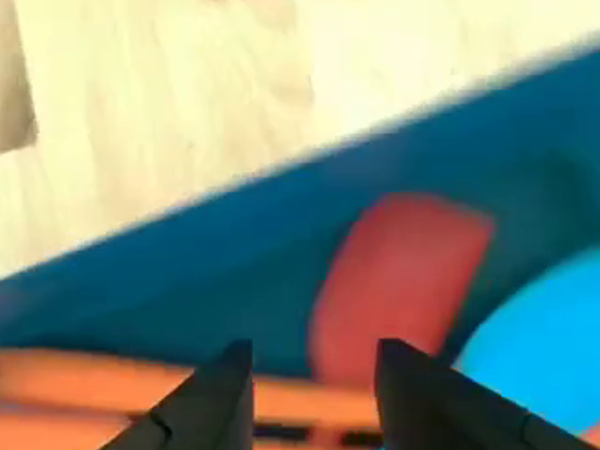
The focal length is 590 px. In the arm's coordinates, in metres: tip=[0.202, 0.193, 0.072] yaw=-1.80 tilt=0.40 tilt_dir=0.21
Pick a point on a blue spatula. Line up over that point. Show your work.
Blue spatula: pixel (575, 341)
Going straight down, the gripper lands at: (331, 323)
Gap right in the picture ≈ 0.063 m
Gap up in the picture ≈ -0.002 m
Picture right, in the arm's axes = (cos(yaw), sin(yaw)) = (cos(-1.80), sin(-1.80)) = (-0.227, -0.974)
Picture up, in the arm's axes = (-sin(yaw), cos(yaw)) = (0.974, -0.227)
Move = gap right * picture right + gap up * picture up = 0.063 * (-0.227, -0.974) + (-0.002) * (0.974, -0.227) = (-0.016, -0.061) m
Target = tip + move = (0.202, 0.193) + (-0.016, -0.061) = (0.186, 0.132) m
Length of the move = sqrt((-0.016)^2 + (-0.061)^2) = 0.063 m
Lined up before moving (within 0.02 m)? 0.063 >= 0.02, so no
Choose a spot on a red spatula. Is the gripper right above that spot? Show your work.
Red spatula: pixel (401, 277)
Going straight down, the gripper lands at: (331, 323)
Gap right in the picture ≈ 0.020 m
Gap up in the picture ≈ 0.014 m
Picture right, in the arm's axes = (cos(yaw), sin(yaw)) = (cos(-1.80), sin(-1.80)) = (-0.227, -0.974)
Picture up, in the arm's axes = (-sin(yaw), cos(yaw)) = (0.974, -0.227)
Move = gap right * picture right + gap up * picture up = 0.020 * (-0.227, -0.974) + 0.014 * (0.974, -0.227) = (0.009, -0.023) m
Target = tip + move = (0.202, 0.193) + (0.009, -0.023) = (0.211, 0.170) m
Length of the move = sqrt(0.009^2 + (-0.023)^2) = 0.025 m
Lined up (within 0.02 m)? 0.025 >= 0.02, so no
